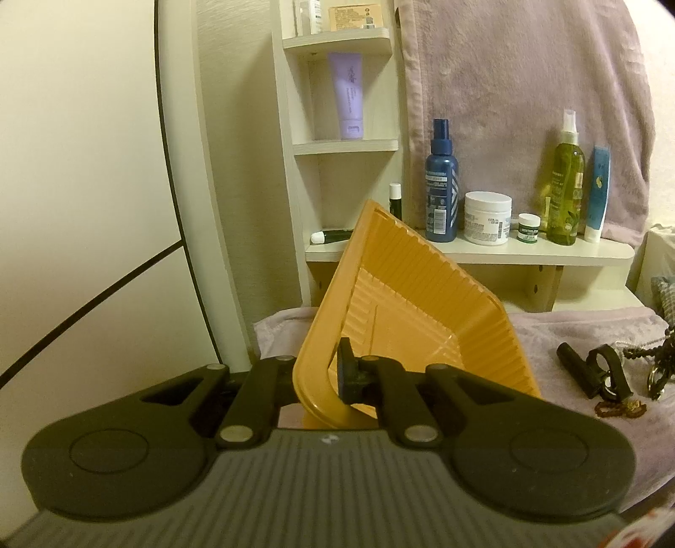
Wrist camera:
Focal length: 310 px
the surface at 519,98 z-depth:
31.3 cm.
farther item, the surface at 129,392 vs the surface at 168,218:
The surface at 168,218.
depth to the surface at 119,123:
31.4 cm.
